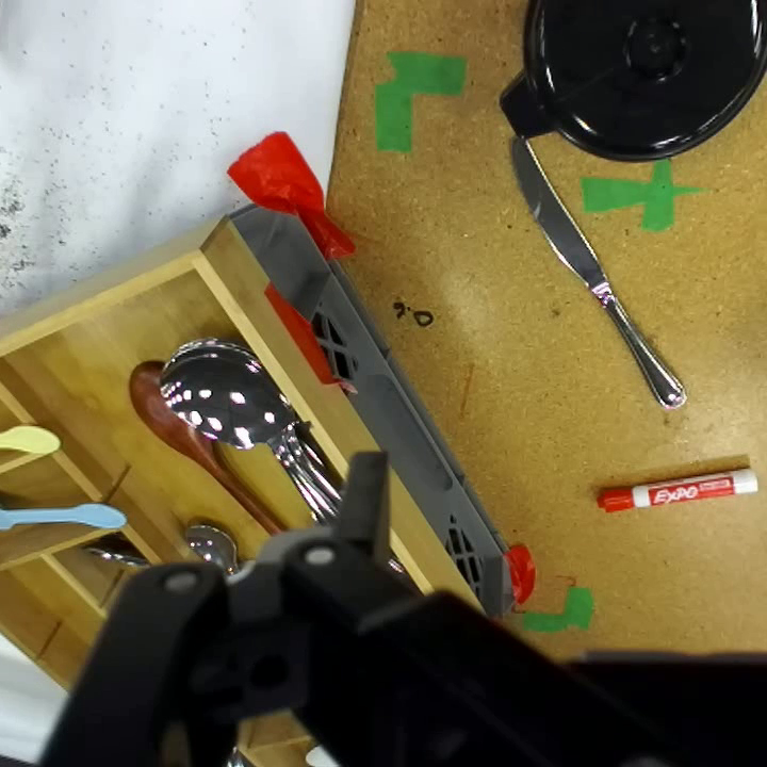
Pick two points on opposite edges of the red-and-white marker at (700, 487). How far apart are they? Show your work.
True span ≈ 12.6 cm
Opposite edges: (597, 501), (757, 480)
Apparent span = sqrt((757 - 597)^2 + (501 - 480)^2) = 161 px
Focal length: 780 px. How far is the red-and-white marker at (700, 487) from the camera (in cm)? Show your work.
Depth = focal length * true span / apparent span = 780 * 12.6 / 161 = 61.0 cm
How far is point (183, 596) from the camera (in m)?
0.102
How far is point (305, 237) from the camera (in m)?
0.525
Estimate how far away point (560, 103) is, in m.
0.416
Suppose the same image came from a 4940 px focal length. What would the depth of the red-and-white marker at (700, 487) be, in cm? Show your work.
Depth = focal length * true span / apparent span = 4940 * 12.6 / 161 = 386.6 cm
